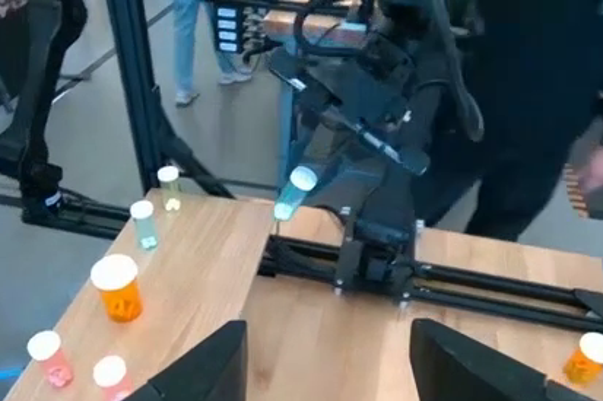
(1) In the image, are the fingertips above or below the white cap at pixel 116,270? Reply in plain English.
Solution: In the image, the fingertips are below the white cap at pixel 116,270.
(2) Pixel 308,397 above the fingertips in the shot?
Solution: No.
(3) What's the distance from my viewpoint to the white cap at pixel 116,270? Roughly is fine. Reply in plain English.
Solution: Roughly 502 millimetres from the viewpoint.
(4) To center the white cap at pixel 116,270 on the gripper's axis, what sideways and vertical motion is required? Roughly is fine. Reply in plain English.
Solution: The in-plane displacement from the gripper axis to the white cap at pixel 116,270 amounts to 188 millimetres left and 131 millimetres down.
